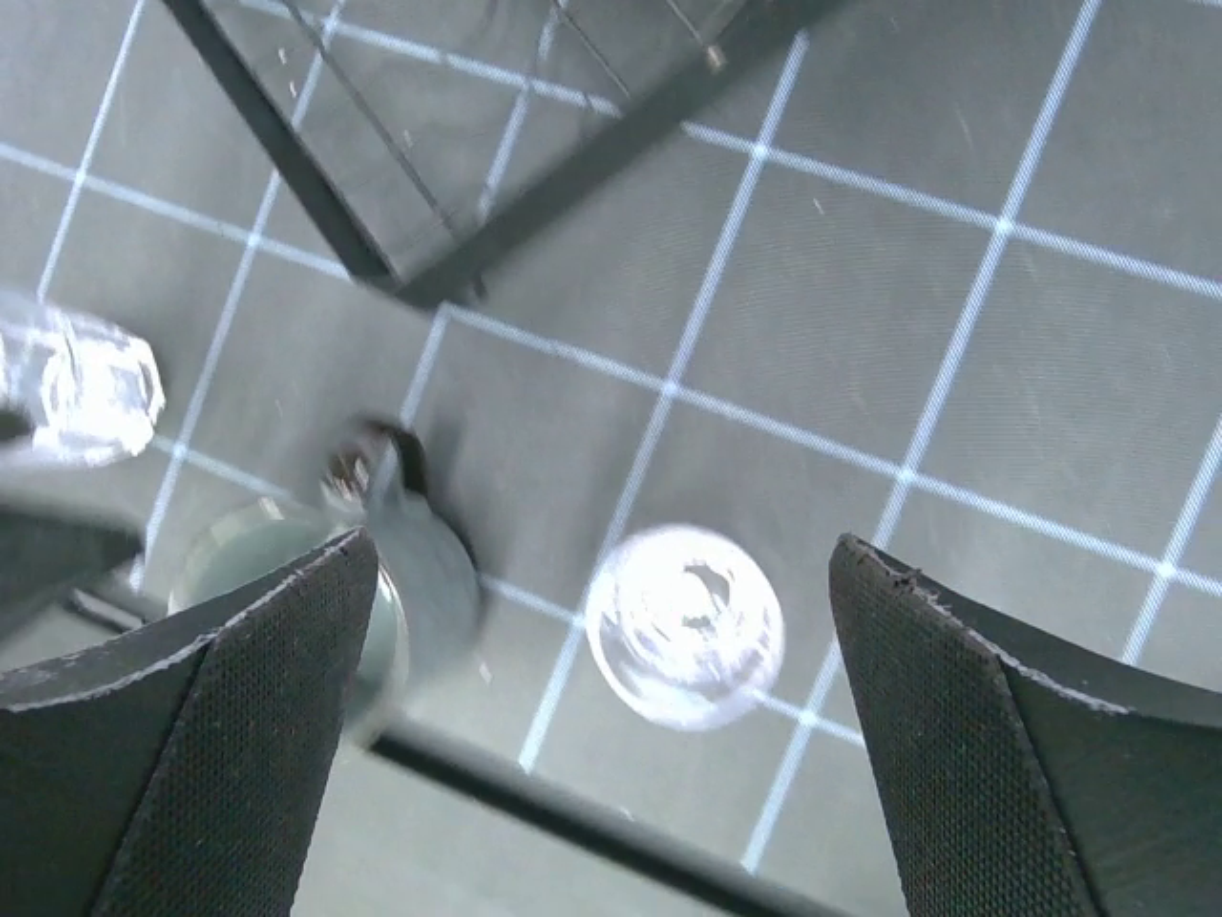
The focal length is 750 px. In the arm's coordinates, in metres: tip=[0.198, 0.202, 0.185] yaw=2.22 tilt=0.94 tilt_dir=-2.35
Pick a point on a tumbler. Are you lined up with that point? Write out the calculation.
Tumbler: pixel (684, 627)
Spot straight below the gripper: (682, 520)
Offset right in the picture ≈ 0.001 m
Offset up in the picture ≈ -0.045 m
Picture right, in the arm's axes = (cos(yaw), sin(yaw)) = (cos(2.22), sin(2.22)) = (-0.605, 0.797)
Picture up, in the arm's axes = (-sin(yaw), cos(yaw)) = (-0.797, -0.605)
Move = offset right × picture right + offset up × picture up = 0.001 × (-0.605, 0.797) + (-0.045) × (-0.797, -0.605) = (0.035, 0.028) m
Goal = tip + move = (0.198, 0.202) + (0.035, 0.028) = (0.233, 0.230) m
Distance to move = √(0.035² + 0.028²) = 0.045 m
Lined up (within 0.02 m)? 0.045 ≥ 0.02, so no
